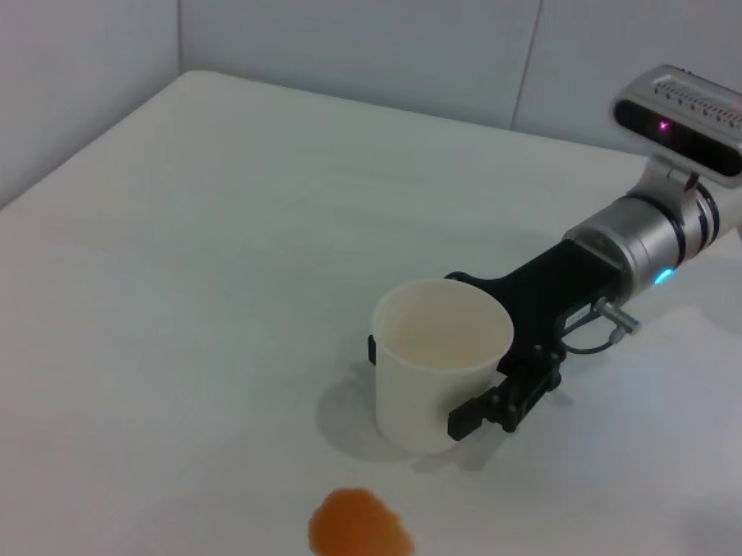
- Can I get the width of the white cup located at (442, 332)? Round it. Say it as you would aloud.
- Six centimetres
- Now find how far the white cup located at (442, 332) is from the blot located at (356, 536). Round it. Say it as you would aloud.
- Thirteen centimetres
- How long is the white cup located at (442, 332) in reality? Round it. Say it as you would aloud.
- Ten centimetres
